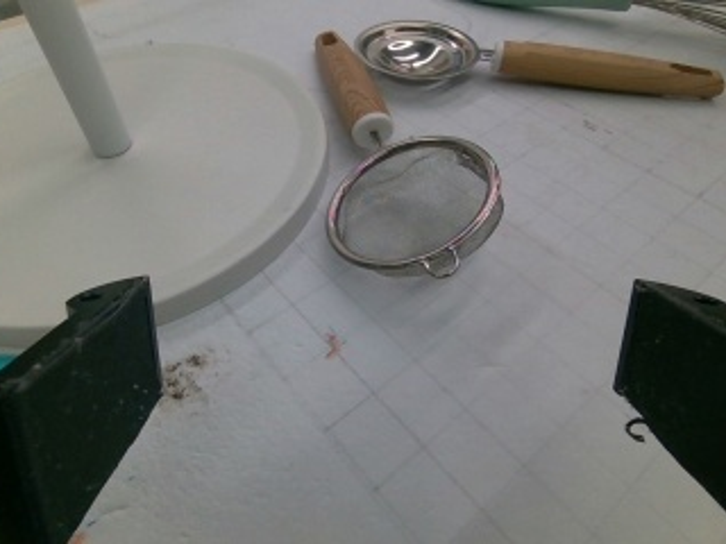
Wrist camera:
**From where this photo was taken, how far away is the spot at (579, 329)?**
18.4 cm

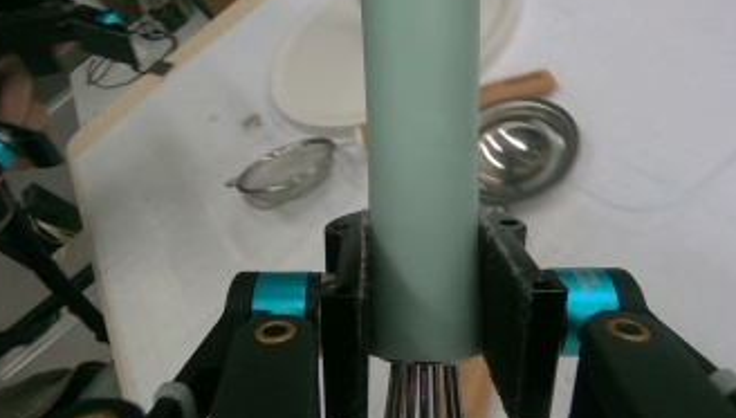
**From where this photo was taken, how far away is the spot at (615, 21)?**
30.4 cm

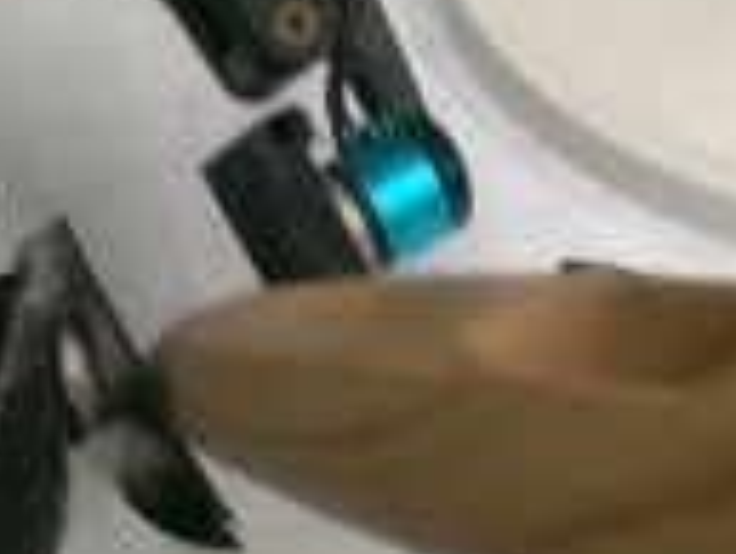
**From where this photo was taken, how far away is the spot at (310, 31)?**
14.7 cm

